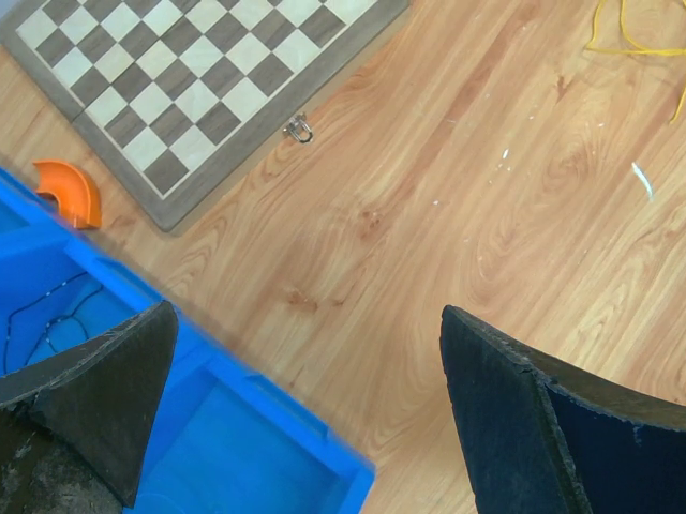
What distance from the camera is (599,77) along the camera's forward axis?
0.40 m

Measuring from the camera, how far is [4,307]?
0.33 m

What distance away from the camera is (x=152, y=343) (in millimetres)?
124

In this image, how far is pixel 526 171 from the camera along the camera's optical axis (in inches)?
15.36

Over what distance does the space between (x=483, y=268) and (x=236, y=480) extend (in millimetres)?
263

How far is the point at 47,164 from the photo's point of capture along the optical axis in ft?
1.34

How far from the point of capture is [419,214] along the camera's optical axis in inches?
15.40

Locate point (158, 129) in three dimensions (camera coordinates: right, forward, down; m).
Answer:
(-0.162, 0.396, -0.112)

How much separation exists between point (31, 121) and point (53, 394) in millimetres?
470

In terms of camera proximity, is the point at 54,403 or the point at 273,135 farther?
the point at 273,135

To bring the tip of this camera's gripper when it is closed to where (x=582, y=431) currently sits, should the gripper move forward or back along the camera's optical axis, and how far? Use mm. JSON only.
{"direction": "back", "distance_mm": 73}

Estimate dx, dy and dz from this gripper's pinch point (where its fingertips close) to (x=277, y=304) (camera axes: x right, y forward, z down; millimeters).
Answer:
(-44, 239, 21)

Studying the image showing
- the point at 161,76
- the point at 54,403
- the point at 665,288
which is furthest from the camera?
the point at 161,76

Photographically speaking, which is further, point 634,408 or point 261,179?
point 261,179

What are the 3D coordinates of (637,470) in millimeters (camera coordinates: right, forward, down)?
(39, 64, 29)

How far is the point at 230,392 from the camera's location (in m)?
0.38

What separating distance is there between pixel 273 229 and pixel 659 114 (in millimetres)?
327

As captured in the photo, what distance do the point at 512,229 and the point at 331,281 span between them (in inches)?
5.98

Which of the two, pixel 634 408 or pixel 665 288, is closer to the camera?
pixel 634 408

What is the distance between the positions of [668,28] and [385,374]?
36.8cm

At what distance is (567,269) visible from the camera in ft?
1.23

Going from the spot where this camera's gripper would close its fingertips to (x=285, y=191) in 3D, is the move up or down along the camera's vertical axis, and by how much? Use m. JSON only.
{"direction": "up", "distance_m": 0.076}

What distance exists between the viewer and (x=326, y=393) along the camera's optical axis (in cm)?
37.3

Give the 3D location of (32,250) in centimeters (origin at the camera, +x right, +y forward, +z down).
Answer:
(-23.0, 32.5, -0.5)

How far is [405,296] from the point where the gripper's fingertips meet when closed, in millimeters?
241

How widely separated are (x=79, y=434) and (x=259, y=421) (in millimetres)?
305

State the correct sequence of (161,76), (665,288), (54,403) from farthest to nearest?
(161,76) > (665,288) > (54,403)
